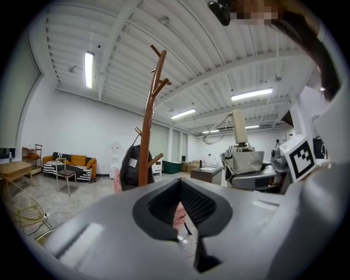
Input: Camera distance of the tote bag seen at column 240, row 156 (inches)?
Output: 5.7 in or so.
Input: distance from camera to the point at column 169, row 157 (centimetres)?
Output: It's about 437.7 cm away.
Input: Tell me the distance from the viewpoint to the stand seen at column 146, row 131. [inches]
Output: That's 11.2 in.
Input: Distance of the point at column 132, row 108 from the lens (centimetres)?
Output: Depth: 299.6 cm.
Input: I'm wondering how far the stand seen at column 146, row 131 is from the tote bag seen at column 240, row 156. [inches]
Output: Around 11.2 in, point to point.
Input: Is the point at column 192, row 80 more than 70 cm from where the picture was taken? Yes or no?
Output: yes
